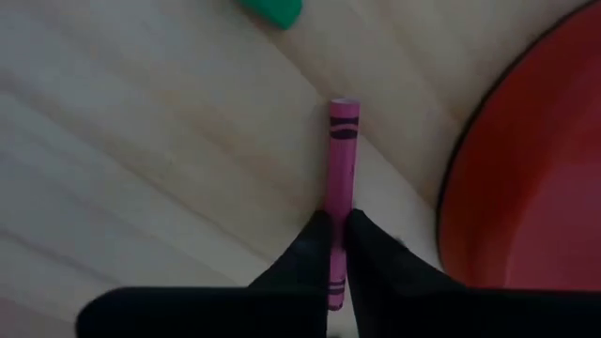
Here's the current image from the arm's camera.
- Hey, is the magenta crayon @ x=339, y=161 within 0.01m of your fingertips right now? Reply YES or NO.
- NO
